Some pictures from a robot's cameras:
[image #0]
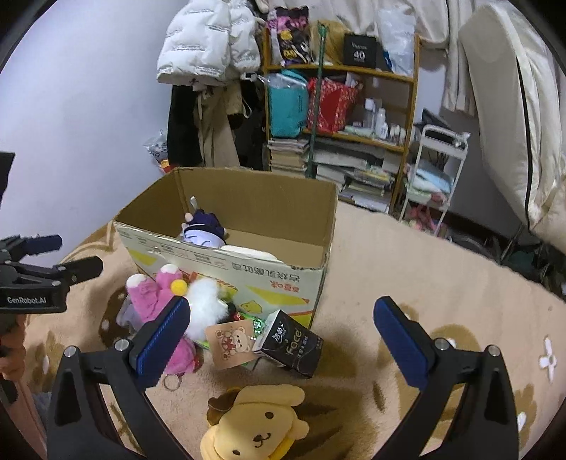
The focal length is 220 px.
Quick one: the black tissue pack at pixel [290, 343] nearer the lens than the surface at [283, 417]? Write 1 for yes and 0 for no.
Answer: 0
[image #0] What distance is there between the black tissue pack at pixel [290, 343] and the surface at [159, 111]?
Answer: ~133.9 cm
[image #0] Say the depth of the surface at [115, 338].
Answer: ~20.5 cm
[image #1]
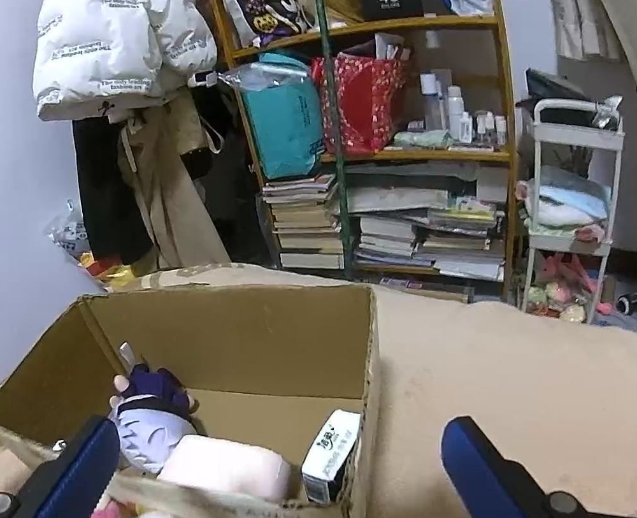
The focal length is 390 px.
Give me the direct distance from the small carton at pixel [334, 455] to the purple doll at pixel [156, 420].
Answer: ~13.0 cm
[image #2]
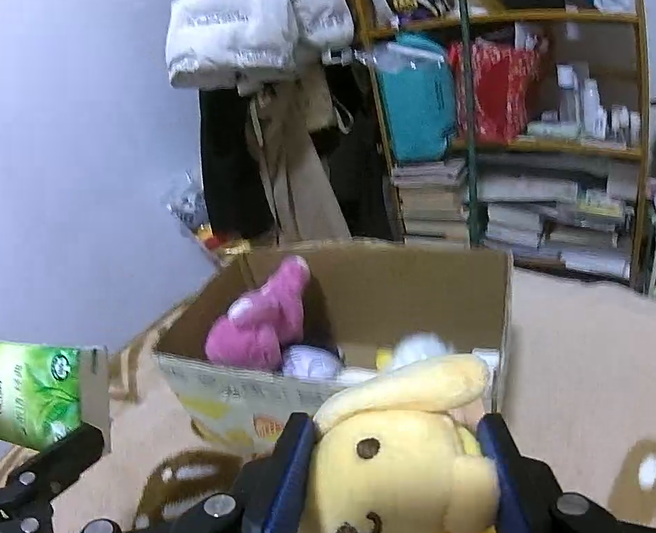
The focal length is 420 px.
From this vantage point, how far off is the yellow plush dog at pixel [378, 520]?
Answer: ~8.1 cm
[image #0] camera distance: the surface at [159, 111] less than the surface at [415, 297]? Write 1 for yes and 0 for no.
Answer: 0
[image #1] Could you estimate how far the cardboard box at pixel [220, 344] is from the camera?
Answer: ~28.8 cm
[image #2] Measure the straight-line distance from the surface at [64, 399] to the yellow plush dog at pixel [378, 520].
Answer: ~14.7 cm
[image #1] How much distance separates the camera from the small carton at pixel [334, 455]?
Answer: ~18.5 cm
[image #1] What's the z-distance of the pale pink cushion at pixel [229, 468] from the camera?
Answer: ~19.7 cm
